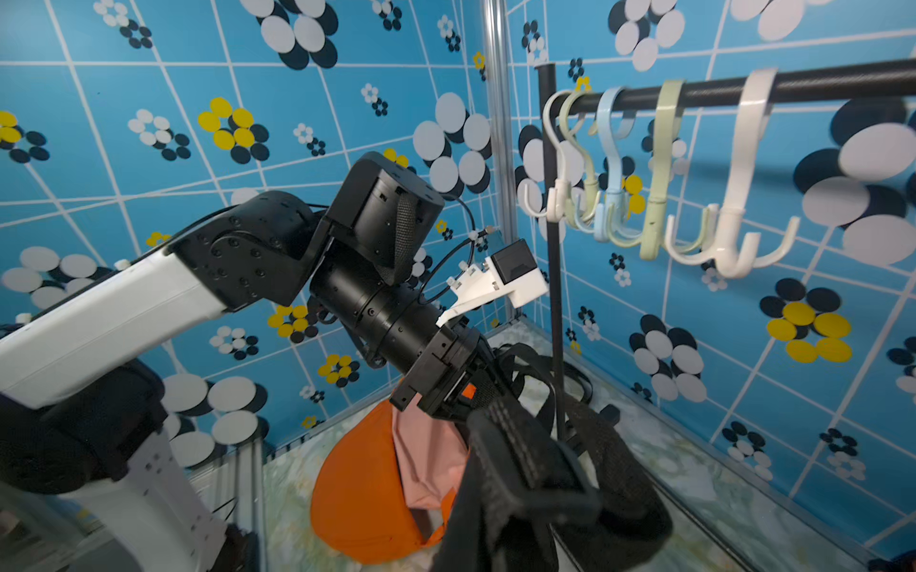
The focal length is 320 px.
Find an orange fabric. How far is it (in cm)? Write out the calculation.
Location: (364, 523)
Edges: (310, 516), (399, 477)
Size in pixels = √((399 - 310)² + (516 - 477)²) = 97 px
Physical size ≈ 16.6 cm
Depth = focal length × physical size / size in pixels = 320 × 16.6 / 97 = 54.8 cm
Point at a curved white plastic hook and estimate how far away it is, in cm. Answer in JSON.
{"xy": [749, 137], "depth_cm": 20.7}
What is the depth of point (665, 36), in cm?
46.4
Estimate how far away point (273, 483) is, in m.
0.629
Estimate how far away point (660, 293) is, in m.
0.599
